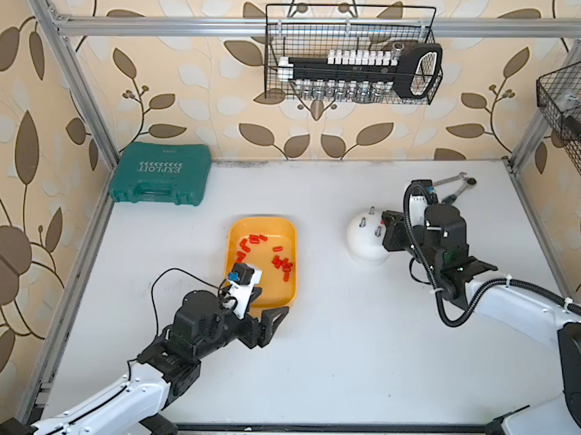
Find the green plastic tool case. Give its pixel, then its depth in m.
(180, 174), 1.140 m
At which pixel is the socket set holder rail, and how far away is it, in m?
(410, 70), 0.853 m
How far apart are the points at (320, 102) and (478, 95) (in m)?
0.412
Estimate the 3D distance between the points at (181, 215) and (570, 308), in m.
0.879
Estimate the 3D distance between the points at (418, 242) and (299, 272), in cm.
34.0
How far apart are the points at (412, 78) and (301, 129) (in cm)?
38.6
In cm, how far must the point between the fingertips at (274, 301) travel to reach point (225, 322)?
13.2
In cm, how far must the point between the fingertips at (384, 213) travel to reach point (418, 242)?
14.5
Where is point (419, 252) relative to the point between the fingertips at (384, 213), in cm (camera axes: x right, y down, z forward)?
3.1, 6.7, -14.6
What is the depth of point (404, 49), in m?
0.809
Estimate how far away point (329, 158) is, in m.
1.260
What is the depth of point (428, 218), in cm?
69.7
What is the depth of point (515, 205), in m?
1.134
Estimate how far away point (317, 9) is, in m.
0.922
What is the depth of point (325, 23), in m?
0.921
